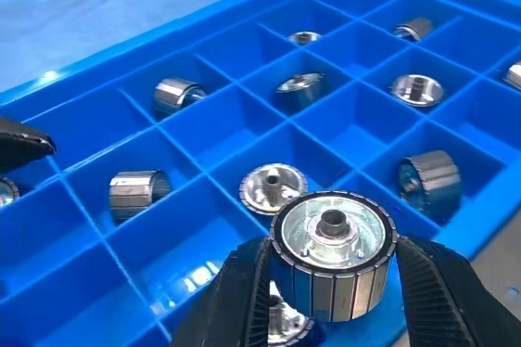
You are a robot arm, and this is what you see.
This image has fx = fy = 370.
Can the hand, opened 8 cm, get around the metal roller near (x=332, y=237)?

Yes

